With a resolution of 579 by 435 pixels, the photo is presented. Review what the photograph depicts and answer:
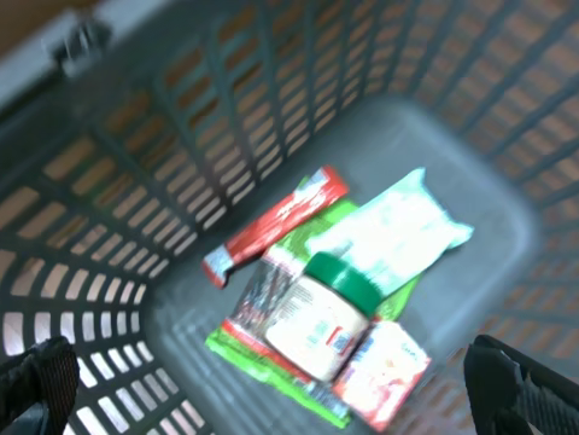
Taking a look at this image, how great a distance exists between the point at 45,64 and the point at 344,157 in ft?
0.966

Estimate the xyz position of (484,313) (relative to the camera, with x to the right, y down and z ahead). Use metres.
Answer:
(0.173, 0.085, 0.353)

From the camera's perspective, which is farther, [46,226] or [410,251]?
[410,251]

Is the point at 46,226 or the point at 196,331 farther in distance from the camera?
the point at 196,331

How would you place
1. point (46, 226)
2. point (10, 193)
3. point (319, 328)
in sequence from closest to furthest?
1. point (10, 193)
2. point (46, 226)
3. point (319, 328)

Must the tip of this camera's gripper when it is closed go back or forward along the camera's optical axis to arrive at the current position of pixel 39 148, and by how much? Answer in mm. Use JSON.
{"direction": "forward", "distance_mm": 75}

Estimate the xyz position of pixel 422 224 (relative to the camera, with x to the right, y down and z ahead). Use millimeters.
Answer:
(119, 6, 354)

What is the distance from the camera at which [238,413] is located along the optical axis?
34.6 centimetres

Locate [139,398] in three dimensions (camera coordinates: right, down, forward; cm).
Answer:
(-10.9, 13.1, 27.9)

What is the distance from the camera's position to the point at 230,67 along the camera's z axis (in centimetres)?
22.3

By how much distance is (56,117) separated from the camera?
16.5cm

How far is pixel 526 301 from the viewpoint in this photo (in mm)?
320

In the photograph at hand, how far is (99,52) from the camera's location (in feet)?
0.516

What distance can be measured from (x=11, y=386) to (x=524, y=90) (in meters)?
0.346

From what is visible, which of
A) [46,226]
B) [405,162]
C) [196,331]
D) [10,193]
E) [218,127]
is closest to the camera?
[10,193]

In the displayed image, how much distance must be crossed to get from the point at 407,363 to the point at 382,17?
273 mm

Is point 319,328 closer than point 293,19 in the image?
No

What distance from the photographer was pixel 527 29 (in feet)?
0.867

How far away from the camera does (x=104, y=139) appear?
0.195 metres

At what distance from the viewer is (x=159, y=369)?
0.336 m

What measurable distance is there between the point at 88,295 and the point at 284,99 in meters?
0.203

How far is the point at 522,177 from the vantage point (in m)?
0.359

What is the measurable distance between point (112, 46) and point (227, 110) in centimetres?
9.9

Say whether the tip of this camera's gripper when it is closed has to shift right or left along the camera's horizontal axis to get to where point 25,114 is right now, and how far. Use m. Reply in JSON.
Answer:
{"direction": "left", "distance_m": 0.102}

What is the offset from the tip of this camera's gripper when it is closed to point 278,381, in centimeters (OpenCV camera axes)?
(-0.5, 10.9, 24.5)

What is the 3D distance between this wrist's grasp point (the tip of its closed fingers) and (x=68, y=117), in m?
0.143

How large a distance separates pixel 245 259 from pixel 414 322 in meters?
0.164
